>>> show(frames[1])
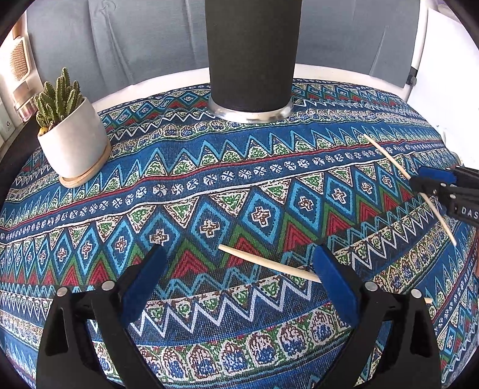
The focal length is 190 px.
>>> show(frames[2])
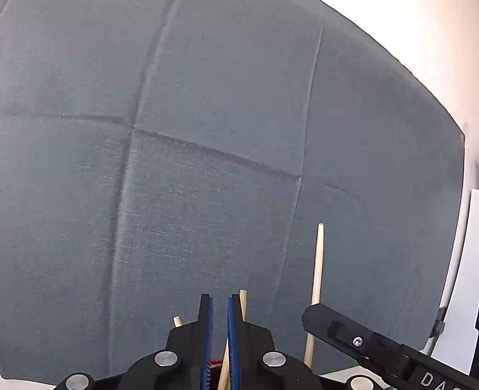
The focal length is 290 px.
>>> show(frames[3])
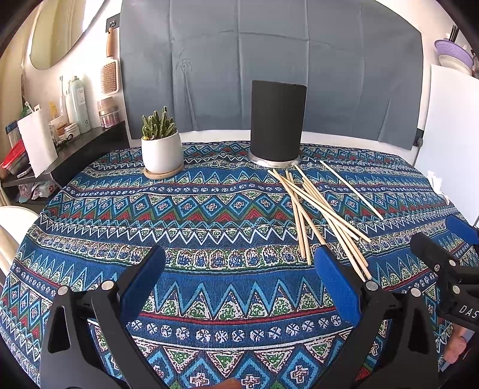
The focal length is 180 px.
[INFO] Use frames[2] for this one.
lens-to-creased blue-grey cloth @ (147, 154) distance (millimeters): 273
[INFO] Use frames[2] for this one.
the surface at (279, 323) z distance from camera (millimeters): 354
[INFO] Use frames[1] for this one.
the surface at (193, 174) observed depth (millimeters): 156
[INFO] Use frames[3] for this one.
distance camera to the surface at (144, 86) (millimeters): 448
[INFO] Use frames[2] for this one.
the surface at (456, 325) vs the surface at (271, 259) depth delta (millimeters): 236
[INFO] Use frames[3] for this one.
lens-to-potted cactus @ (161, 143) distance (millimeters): 279
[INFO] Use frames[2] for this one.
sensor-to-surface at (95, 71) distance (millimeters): 247
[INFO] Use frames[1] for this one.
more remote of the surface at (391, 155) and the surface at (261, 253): surface at (391, 155)
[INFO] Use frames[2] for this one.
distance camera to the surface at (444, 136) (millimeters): 556
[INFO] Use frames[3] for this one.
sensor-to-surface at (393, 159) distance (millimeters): 446
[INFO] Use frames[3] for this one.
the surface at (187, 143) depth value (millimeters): 455
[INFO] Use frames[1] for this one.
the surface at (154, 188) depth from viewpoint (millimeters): 146
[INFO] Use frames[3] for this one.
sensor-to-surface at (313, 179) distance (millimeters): 318
